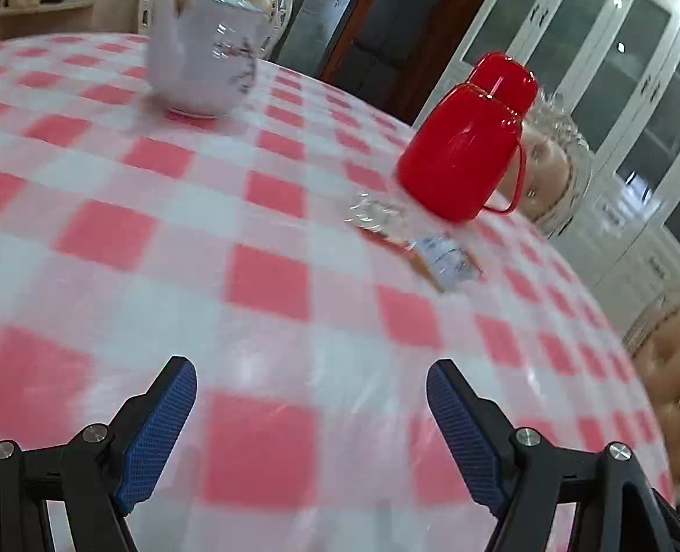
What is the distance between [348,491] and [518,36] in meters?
2.254

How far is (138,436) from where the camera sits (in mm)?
71

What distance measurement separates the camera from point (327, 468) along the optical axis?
0.149 metres

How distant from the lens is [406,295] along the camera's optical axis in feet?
0.923

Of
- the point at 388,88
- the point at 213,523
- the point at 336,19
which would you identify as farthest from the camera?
the point at 388,88

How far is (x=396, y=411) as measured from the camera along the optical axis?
0.192 m

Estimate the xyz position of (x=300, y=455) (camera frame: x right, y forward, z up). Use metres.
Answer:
(-0.017, 0.148, -0.083)

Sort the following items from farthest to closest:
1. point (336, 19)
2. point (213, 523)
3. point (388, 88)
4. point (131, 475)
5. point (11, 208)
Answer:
point (388, 88)
point (336, 19)
point (11, 208)
point (213, 523)
point (131, 475)

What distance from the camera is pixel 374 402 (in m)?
0.191

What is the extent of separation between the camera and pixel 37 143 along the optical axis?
199 mm

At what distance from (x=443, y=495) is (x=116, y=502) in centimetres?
16.7

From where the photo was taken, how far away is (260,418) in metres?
0.153

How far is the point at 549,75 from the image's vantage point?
1.459m

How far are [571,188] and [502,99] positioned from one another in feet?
2.462

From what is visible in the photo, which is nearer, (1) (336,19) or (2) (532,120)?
(2) (532,120)

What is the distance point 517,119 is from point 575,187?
2.413 feet

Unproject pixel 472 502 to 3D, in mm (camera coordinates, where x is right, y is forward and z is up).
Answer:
(79, 165, -130)

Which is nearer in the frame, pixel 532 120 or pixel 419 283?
pixel 419 283

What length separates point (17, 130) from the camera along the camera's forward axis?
7.68 inches

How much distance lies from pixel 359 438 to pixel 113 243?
17.7 centimetres

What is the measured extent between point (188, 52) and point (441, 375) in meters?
0.352

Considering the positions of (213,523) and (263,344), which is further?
(263,344)

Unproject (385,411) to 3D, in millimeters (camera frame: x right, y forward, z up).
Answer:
(26, 189, -76)
